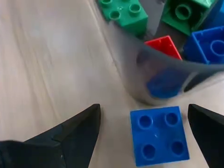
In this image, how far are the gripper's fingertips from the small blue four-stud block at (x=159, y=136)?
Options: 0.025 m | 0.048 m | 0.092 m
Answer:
0.025 m
